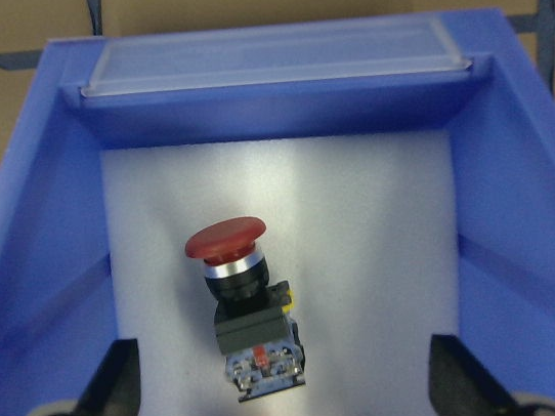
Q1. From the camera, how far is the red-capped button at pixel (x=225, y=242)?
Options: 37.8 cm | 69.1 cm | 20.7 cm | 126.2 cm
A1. 20.7 cm

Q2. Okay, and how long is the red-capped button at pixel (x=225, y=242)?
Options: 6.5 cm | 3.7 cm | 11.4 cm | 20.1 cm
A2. 3.7 cm

